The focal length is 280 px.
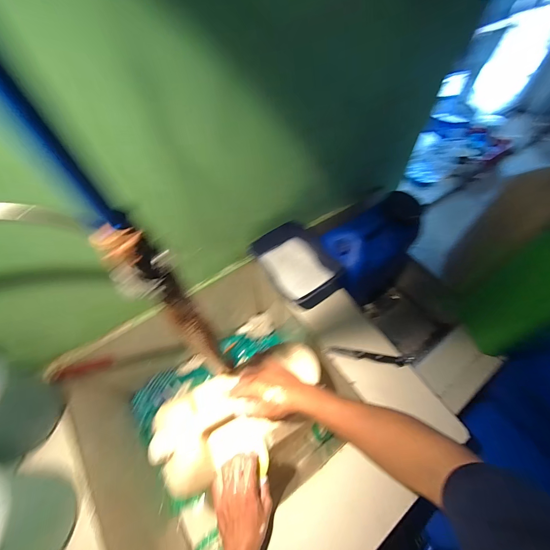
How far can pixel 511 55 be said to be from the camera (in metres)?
1.451

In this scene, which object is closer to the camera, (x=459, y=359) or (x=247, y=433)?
(x=247, y=433)

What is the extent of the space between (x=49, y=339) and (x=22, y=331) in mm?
55

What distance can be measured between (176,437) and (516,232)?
0.877 metres

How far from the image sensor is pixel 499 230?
67.2 cm

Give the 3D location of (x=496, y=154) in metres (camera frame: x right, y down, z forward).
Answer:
(1.051, -0.569, 1.213)

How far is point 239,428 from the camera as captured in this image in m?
0.573

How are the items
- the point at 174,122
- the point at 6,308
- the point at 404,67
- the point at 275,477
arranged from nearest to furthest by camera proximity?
the point at 174,122, the point at 6,308, the point at 404,67, the point at 275,477

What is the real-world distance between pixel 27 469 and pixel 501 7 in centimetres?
178.0

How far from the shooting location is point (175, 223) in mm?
561

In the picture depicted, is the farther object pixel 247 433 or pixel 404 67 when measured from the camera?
pixel 404 67

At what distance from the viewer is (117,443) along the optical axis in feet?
2.757

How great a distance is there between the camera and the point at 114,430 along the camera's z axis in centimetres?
84.3

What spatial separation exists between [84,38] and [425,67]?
2.609ft

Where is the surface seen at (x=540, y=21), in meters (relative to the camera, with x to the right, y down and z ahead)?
(1.387, -1.314, 1.294)

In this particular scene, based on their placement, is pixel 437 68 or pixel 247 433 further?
pixel 437 68

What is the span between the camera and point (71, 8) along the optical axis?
296mm

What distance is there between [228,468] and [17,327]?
0.432 m

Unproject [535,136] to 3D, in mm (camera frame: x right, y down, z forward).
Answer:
(1429, -753, 1382)

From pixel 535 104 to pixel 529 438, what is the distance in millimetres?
1676

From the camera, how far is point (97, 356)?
2.261 ft

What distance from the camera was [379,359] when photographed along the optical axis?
62.3 centimetres

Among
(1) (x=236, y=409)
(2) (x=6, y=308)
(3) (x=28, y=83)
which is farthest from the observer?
(1) (x=236, y=409)
